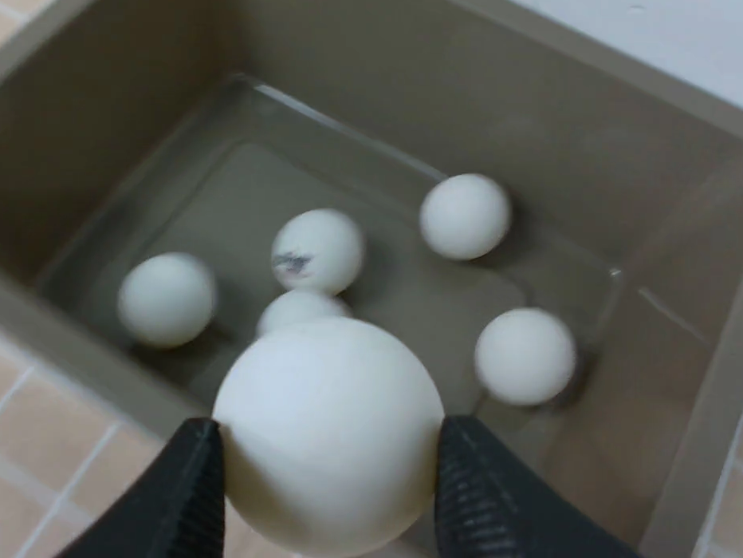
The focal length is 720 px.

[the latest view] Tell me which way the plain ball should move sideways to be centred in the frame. Right
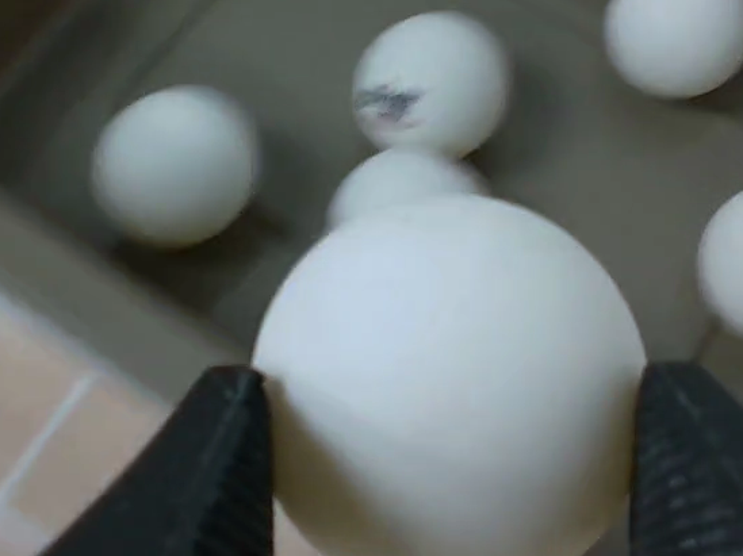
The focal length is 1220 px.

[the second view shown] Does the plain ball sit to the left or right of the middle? Left
